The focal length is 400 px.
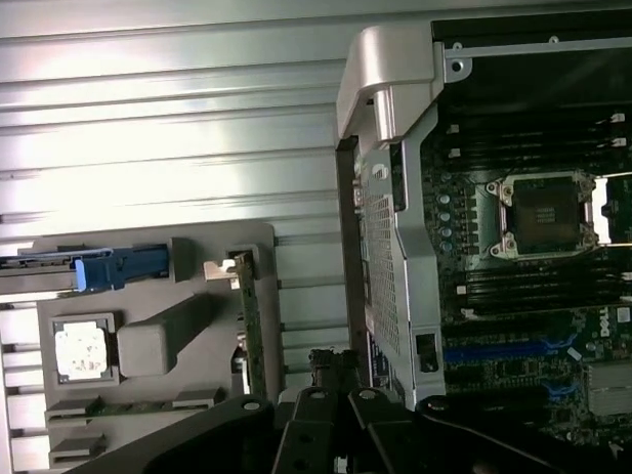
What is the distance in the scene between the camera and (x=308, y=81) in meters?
0.369

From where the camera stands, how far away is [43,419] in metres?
0.367

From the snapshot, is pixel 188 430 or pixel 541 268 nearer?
pixel 188 430

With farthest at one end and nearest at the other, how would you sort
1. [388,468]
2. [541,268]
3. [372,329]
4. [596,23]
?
[541,268] → [372,329] → [596,23] → [388,468]

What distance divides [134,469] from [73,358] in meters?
0.329

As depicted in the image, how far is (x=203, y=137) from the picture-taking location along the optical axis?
1.210 ft

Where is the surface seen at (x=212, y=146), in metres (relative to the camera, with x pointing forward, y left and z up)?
(0.369, 0.095, 0.082)

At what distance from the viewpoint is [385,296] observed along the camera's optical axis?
26.0 cm

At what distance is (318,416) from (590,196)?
1.180 feet

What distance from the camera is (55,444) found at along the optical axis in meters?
0.359

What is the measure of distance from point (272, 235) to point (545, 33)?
0.247 meters

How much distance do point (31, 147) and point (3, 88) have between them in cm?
6.0

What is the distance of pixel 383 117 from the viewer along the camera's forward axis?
8.32 inches

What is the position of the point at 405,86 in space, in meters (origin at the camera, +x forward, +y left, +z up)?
(0.206, -0.045, 0.076)

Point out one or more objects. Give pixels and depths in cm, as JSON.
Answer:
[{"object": "gpu", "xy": [250, 321], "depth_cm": 29.8}]

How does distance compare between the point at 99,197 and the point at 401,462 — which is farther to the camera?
the point at 99,197

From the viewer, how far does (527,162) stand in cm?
35.4

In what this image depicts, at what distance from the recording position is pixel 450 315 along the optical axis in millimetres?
354
